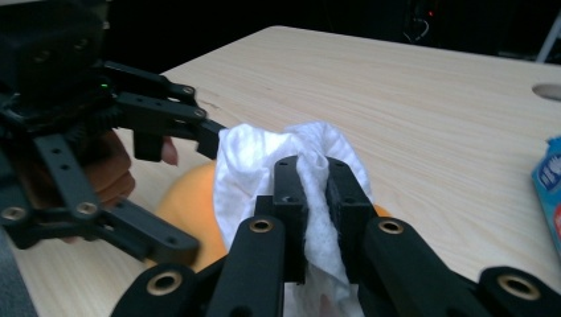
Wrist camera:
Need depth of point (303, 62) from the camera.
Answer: 50.2 centimeters
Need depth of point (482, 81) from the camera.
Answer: 38.7 centimeters
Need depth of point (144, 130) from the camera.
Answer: 17.4 centimeters
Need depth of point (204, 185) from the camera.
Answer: 12.5 centimeters
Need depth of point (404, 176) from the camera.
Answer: 27.1 centimeters
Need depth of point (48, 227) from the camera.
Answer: 11.3 centimeters
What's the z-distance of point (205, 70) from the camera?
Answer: 52.4 centimeters
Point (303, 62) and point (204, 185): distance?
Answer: 42.5 centimeters
